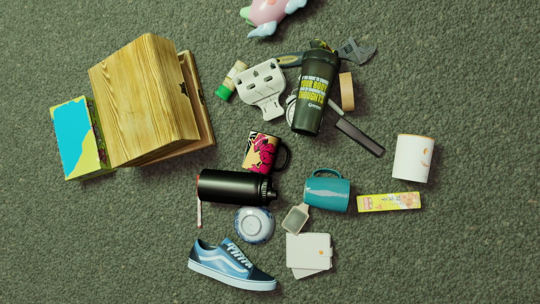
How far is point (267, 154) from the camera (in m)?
0.954
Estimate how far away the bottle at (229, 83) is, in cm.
103.6
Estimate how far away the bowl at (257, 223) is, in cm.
100.4
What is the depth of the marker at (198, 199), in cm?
105.3
